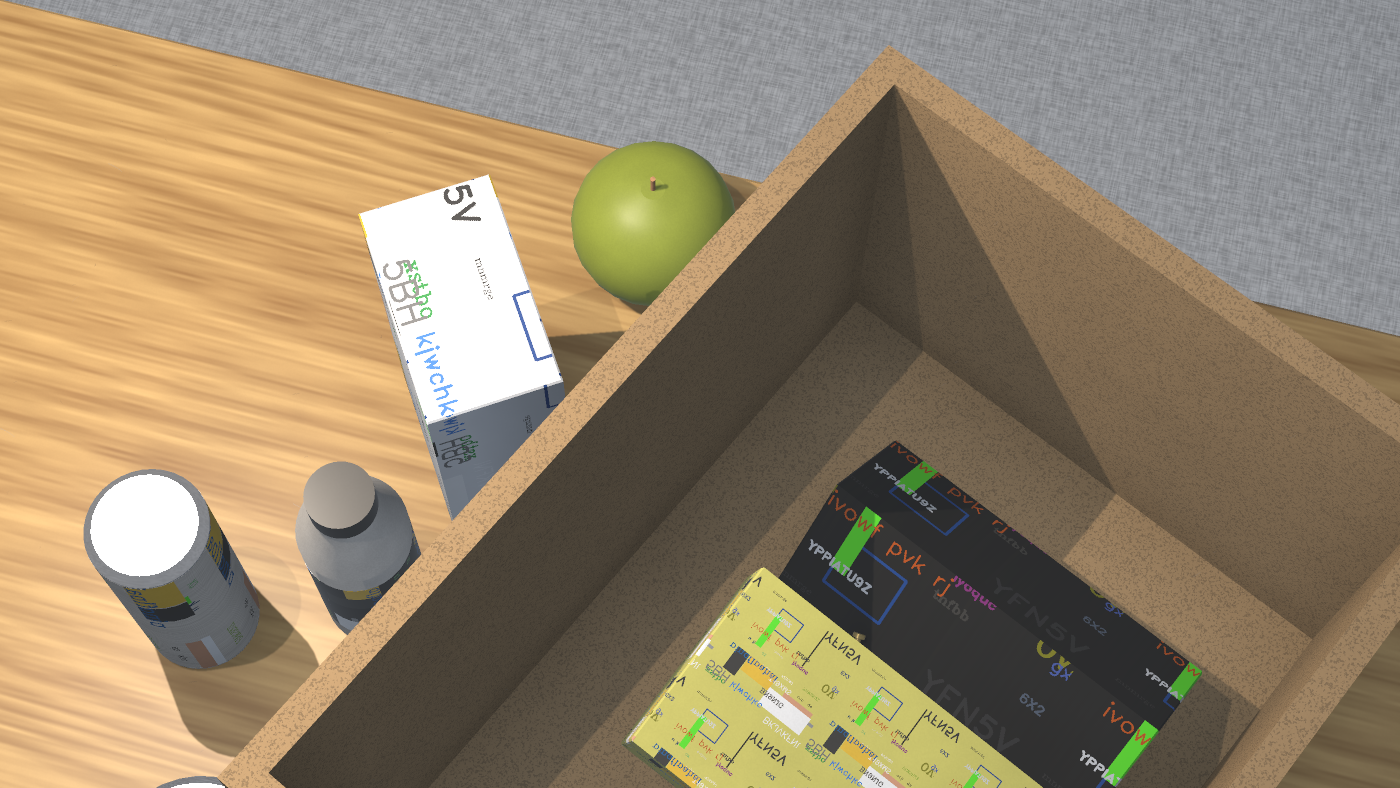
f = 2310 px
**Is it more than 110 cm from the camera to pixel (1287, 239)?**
yes

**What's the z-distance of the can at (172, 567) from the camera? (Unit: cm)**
96.3

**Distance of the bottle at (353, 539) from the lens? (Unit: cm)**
98.2

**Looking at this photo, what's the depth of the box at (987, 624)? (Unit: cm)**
100.2

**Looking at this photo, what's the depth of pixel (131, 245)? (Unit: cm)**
116.6

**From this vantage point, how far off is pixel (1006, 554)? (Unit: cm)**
103.5

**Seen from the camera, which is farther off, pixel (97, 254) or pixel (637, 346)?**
pixel (97, 254)

